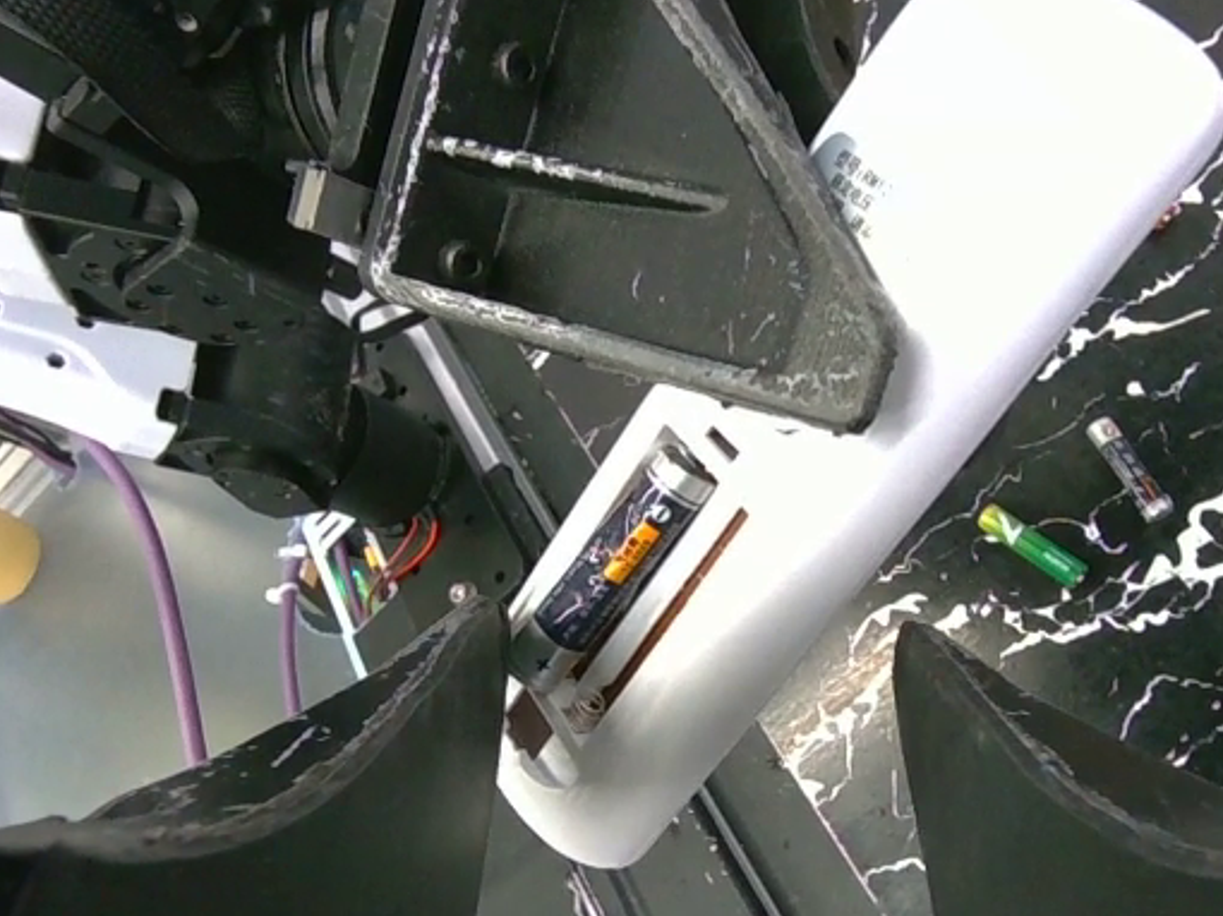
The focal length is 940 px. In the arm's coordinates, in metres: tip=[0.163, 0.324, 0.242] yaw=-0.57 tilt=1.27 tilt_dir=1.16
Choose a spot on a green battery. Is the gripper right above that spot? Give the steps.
Green battery: at (998, 523)
Going straight down, the gripper lands at: (712, 650)
Error right in the image ≈ 0.010 m
Error up in the image ≈ 0.092 m
Image right, in the arm's axes = (cos(yaw), sin(yaw)) = (cos(-0.57), sin(-0.57)) = (0.842, -0.540)
Image up, in the arm's axes = (-sin(yaw), cos(yaw)) = (0.540, 0.842)
Move = error right × image right + error up × image up = 0.010 × (0.842, -0.540) + 0.092 × (0.540, 0.842) = (0.058, 0.072) m
Target = tip + move = (0.163, 0.324) + (0.058, 0.072) = (0.221, 0.396) m
Distance to move = √(0.058² + 0.072²) = 0.092 m
Lined up (within 0.02 m)? 0.092 ≥ 0.02, so no
